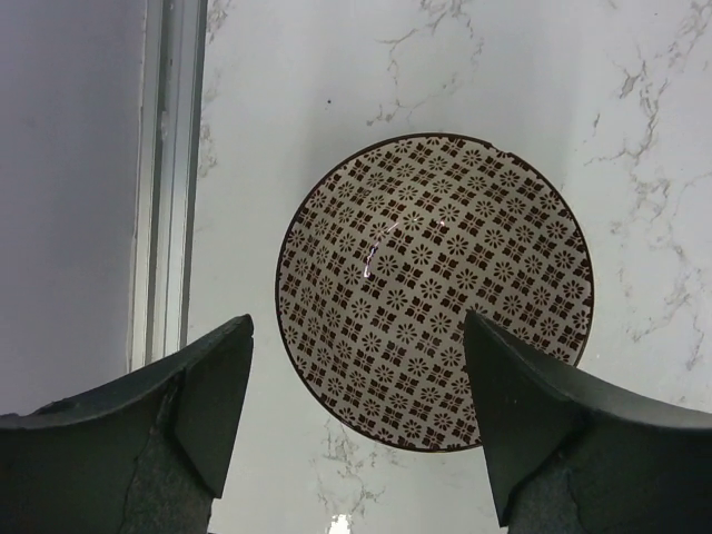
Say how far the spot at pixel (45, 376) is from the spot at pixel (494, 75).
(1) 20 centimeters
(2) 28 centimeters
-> 2
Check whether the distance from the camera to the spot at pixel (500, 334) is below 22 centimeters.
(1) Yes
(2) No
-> 1
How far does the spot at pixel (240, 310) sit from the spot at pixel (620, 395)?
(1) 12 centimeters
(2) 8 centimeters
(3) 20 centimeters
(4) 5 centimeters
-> 3
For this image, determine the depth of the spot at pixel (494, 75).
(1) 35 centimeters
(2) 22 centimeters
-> 2
